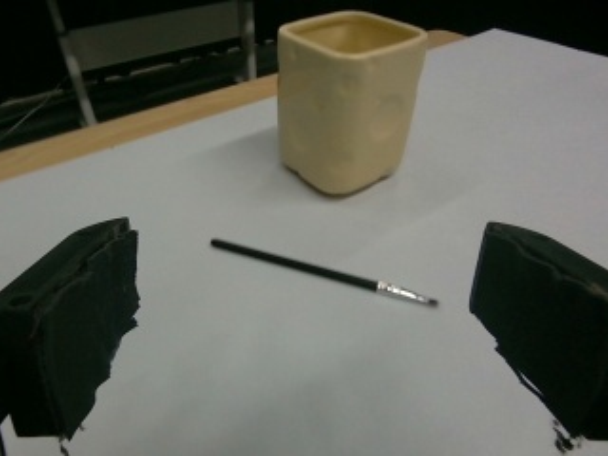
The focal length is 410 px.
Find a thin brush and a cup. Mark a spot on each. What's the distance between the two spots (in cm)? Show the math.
Thin brush: pixel (322, 274), depth ≈ 26.3 cm
Cup: pixel (350, 97), depth ≈ 26.2 cm
Gap in the image plane ≈ 11.4 cm
Depth gap = 26.3 − 26.2 = 0.1 cm
Total distance = √(gap in the image plane² + depth gap²) = √(11.4² + 0.1²) = 11.4 cm
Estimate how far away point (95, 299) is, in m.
0.078
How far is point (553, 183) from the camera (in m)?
0.332
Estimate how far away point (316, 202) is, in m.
0.322
